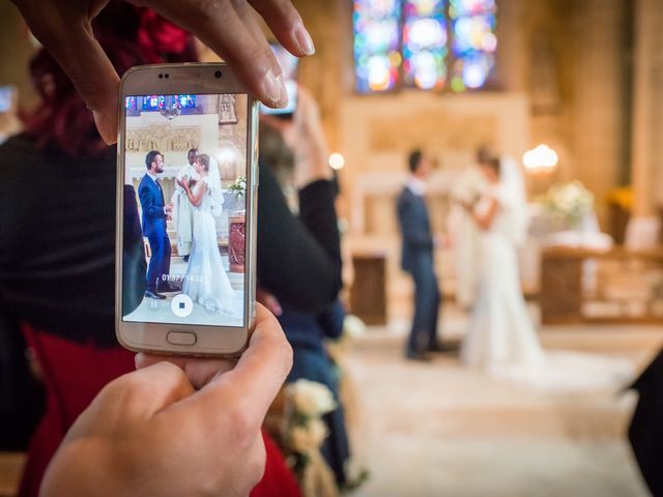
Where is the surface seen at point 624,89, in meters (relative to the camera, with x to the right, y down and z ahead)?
(4.79, -2.60, 10.02)

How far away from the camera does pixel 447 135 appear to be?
987cm

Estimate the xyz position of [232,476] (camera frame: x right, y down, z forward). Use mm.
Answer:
(-55, 126, 337)

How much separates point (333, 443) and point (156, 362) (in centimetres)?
168

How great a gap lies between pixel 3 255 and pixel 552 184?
10.5 metres

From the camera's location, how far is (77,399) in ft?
2.12

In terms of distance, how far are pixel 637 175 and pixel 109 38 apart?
9.84 meters

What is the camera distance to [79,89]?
430 millimetres

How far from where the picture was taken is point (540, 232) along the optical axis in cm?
753

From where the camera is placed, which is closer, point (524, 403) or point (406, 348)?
point (524, 403)

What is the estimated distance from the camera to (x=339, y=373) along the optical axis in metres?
2.21

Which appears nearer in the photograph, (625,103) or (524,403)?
(524,403)

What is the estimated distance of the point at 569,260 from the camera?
5.82 m

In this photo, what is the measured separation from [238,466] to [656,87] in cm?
999

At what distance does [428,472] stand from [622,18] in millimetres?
9501

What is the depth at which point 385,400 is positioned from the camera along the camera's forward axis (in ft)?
12.4

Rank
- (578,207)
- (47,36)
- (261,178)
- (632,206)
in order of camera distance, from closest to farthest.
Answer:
1. (47,36)
2. (261,178)
3. (578,207)
4. (632,206)

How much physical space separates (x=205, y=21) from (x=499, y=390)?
393 centimetres

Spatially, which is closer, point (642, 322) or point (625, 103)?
point (642, 322)

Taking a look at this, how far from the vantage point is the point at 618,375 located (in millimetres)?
4223

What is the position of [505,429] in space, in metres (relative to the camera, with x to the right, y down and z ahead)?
(0.92, 0.96, 3.23)

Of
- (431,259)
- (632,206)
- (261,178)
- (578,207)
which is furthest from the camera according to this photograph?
(632,206)

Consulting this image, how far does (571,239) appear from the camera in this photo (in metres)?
6.48
